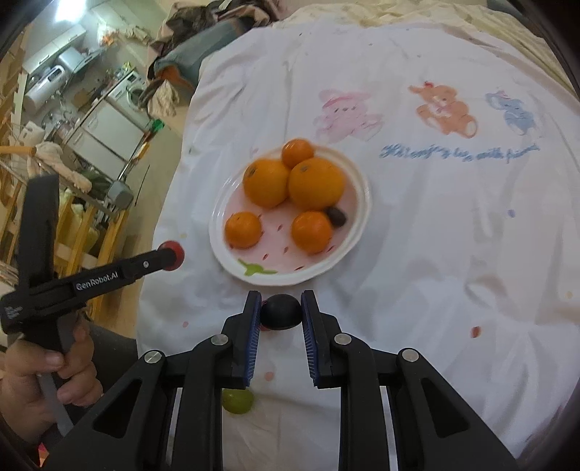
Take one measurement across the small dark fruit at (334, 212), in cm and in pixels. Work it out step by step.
Actual span: about 2.4 cm
Edges: (331, 206), (342, 225)
Apparent span = sqrt((342 - 331)^2 + (225 - 206)^2) = 22 px
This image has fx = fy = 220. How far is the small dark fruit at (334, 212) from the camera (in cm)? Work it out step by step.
Depth = focal length * actual span / apparent span = 220 * 2.4 / 22 = 24.0 cm
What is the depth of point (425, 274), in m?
0.18
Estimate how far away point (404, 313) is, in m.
0.17
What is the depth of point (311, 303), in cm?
10.3
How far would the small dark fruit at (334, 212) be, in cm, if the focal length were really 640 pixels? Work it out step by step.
Depth = focal length * actual span / apparent span = 640 * 2.4 / 22 = 69.8 cm
